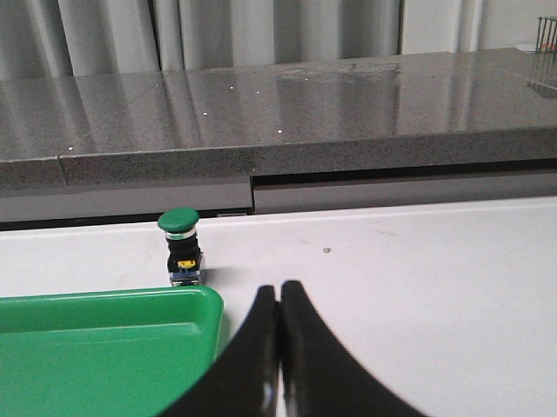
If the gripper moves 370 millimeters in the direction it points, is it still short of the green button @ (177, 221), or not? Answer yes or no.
No.
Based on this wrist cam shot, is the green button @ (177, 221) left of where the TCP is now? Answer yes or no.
Yes.
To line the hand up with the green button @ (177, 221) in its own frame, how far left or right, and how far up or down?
96 millimeters left, 88 millimeters down.
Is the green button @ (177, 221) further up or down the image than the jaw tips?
Up.
